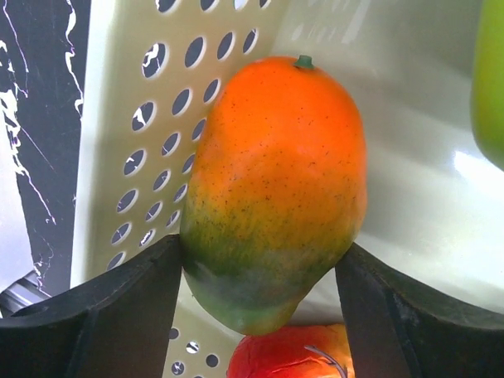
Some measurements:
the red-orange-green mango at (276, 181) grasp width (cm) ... 5.9
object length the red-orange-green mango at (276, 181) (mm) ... 105
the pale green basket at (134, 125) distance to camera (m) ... 0.087
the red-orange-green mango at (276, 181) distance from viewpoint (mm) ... 106
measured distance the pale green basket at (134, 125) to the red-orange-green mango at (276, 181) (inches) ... 1.7
